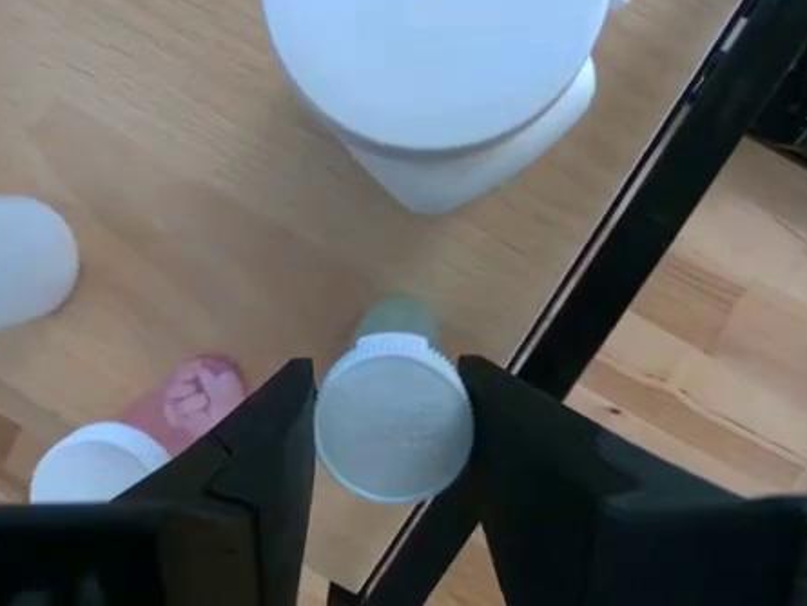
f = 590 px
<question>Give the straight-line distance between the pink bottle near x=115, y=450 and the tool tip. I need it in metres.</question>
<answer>0.051 metres</answer>
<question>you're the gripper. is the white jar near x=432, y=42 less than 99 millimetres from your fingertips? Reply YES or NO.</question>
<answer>YES</answer>
